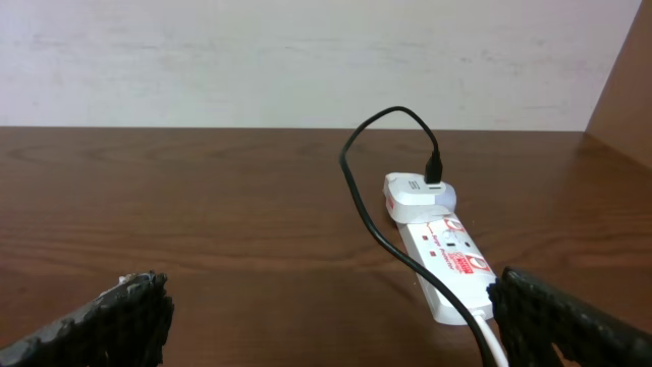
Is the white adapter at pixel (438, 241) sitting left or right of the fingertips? To grasp the white adapter at pixel (438, 241), the jaws have to slide right.
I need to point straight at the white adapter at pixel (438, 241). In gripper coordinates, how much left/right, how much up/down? The in-plane displacement from the gripper axis to the white adapter at pixel (438, 241) amounts to 0.110 metres to the right and 0.112 metres down.
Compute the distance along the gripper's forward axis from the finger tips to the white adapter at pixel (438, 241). The gripper's remaining advance to be level with the white adapter at pixel (438, 241) is 0.194 metres.
